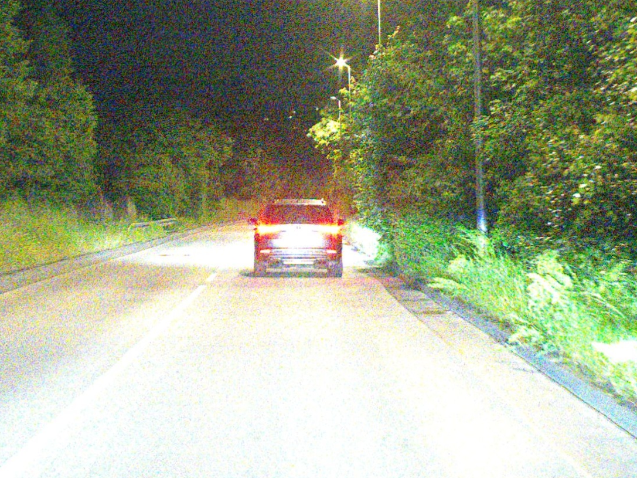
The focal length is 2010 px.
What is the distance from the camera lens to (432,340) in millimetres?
22549

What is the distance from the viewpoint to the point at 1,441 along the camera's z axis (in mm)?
12696

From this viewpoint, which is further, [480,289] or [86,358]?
[480,289]

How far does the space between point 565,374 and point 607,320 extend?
760 millimetres

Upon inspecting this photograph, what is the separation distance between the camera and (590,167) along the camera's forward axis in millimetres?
21153

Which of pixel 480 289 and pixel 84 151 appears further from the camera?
pixel 84 151

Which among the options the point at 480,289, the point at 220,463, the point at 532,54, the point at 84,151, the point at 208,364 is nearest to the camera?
the point at 220,463

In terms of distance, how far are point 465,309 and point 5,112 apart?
1507 cm

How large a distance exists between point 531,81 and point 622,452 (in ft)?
58.5

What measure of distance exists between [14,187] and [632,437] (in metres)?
36.9

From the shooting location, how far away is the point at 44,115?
49438mm

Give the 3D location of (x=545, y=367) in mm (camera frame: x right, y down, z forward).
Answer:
(2093, 1175, 18496)

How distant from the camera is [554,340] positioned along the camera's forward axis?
18.5m

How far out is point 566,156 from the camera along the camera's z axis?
2477 cm

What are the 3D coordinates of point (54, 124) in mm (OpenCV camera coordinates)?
(-6632, -2858, 50318)

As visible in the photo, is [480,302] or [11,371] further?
[480,302]

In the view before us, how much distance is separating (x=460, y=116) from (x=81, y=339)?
15.7 metres

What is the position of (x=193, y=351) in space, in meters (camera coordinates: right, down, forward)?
(-1.28, 1.14, 20.52)

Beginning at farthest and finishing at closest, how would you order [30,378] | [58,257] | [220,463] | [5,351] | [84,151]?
[84,151] → [58,257] → [5,351] → [30,378] → [220,463]

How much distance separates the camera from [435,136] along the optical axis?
38246mm

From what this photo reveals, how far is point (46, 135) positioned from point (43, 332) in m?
27.2

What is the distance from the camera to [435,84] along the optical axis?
1484 inches

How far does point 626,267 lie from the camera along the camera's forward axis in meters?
19.1
